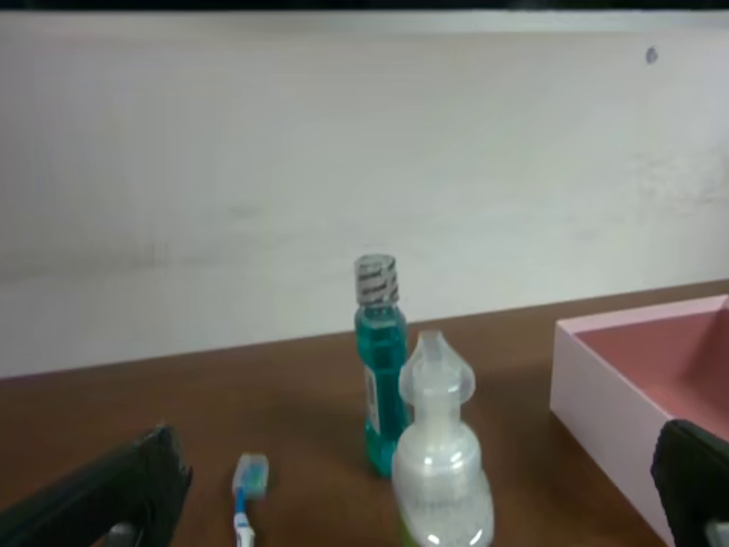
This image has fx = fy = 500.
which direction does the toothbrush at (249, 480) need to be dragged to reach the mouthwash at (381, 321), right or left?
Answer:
right
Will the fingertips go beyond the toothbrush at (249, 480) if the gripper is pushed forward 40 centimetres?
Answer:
yes
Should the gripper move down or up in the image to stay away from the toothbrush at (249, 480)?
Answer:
up
